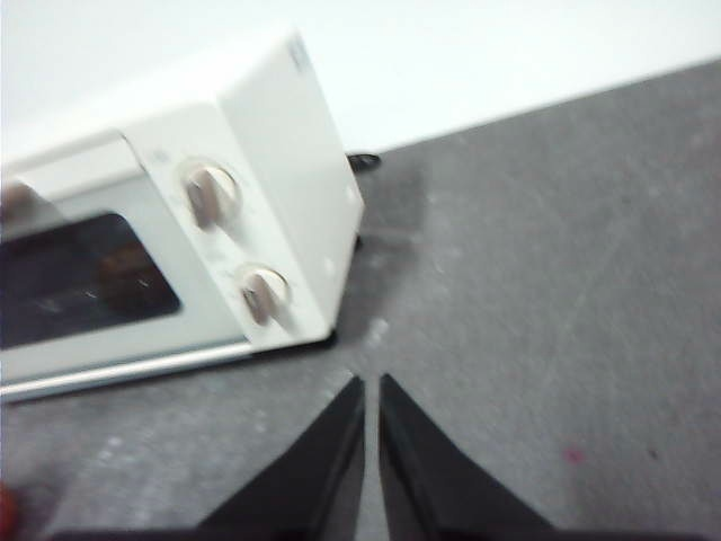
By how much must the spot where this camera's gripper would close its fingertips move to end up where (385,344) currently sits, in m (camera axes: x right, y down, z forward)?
(0.011, 0.027, 0.254)

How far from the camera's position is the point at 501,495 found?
0.073 meters

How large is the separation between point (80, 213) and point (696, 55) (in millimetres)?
687

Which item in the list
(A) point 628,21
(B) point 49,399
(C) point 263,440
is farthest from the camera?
(A) point 628,21

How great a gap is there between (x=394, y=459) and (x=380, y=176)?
1.897ft

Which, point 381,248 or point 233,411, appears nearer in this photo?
point 233,411

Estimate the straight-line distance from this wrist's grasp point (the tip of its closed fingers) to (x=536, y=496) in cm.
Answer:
17.0

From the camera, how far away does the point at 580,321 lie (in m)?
0.334

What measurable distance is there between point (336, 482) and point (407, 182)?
0.552 m

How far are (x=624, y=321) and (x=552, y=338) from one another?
0.045m

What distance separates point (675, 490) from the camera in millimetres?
231

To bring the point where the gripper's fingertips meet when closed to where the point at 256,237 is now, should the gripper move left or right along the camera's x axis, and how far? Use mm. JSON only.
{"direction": "left", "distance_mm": 72}

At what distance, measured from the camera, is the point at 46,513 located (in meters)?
0.343

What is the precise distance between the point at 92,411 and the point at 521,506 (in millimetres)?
439

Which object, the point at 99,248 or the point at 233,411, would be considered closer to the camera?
the point at 99,248

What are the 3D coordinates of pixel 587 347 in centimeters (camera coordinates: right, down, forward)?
(13.5, 4.9, 31.5)

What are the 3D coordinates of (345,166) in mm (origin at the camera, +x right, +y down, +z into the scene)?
(-24, -100, 493)

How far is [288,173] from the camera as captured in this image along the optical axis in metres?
0.348

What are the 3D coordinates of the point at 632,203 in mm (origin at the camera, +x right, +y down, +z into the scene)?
(219, -55, 426)

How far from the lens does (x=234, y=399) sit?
379 millimetres

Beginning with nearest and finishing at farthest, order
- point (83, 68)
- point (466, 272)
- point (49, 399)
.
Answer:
point (466, 272) → point (49, 399) → point (83, 68)

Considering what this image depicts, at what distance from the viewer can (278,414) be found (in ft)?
1.153

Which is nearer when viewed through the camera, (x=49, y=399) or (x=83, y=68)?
(x=49, y=399)

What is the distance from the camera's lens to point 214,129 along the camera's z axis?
28.2cm

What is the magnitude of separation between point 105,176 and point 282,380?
183mm

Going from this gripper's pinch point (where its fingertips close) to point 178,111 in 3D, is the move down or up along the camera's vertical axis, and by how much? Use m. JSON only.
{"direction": "up", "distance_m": 0.116}

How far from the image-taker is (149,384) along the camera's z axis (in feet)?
1.407
